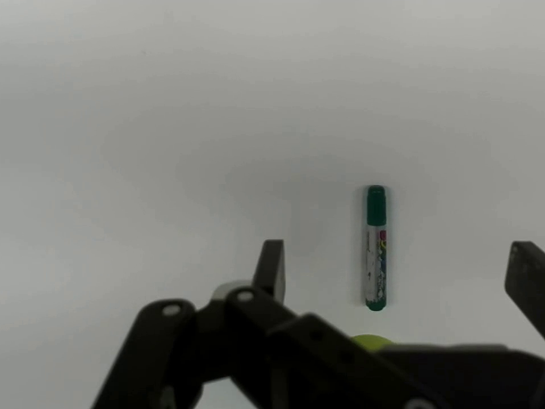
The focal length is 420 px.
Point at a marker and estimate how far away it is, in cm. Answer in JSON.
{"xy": [375, 256], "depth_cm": 37.3}
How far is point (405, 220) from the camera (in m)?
0.381
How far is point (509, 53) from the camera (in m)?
0.341
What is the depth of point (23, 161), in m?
0.357
